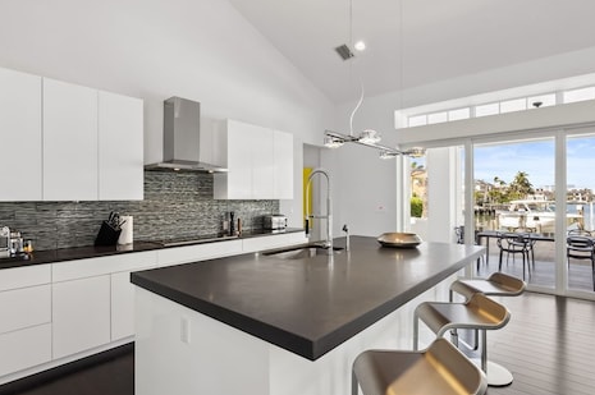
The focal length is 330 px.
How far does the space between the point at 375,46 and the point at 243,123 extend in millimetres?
2193

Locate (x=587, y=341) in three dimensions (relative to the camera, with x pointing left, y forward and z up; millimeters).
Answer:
(-2633, 2985, -1309)

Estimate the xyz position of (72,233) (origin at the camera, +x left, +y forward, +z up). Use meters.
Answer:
(2.13, 3.20, -0.34)

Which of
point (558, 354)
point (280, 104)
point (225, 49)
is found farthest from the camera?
point (280, 104)

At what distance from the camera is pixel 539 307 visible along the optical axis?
395 centimetres

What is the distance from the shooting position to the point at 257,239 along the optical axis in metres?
4.42

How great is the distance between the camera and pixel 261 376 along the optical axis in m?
1.17

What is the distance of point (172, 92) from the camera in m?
4.00

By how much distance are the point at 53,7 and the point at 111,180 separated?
166 cm

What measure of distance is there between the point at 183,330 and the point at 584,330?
3.82 m

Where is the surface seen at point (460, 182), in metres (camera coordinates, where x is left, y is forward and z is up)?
(-2.57, 5.23, 0.24)

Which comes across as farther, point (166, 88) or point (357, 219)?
point (357, 219)

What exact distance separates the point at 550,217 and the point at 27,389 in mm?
5872

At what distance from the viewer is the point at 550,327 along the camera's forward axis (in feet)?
10.9

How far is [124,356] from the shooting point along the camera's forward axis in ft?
9.36

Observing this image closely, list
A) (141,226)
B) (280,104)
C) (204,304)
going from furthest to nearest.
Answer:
1. (280,104)
2. (141,226)
3. (204,304)

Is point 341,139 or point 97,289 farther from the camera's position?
point 97,289

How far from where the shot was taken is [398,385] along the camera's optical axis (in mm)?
1136

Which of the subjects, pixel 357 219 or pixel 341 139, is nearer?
pixel 341 139

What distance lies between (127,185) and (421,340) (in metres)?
2.95

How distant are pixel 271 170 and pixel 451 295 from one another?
2.86m

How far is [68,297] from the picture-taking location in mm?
2649

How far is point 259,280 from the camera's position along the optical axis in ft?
5.32
